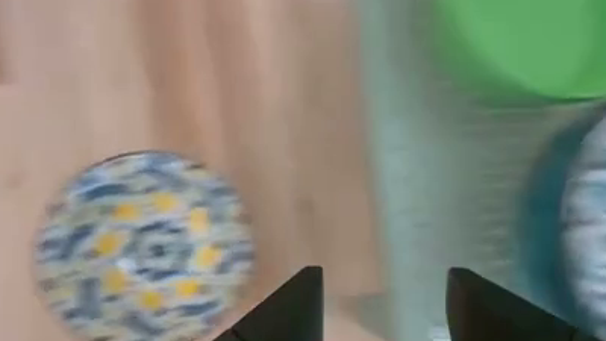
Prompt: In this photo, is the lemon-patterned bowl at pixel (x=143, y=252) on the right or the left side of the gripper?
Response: left

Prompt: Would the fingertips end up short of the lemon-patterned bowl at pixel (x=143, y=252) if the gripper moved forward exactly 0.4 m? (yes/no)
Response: No

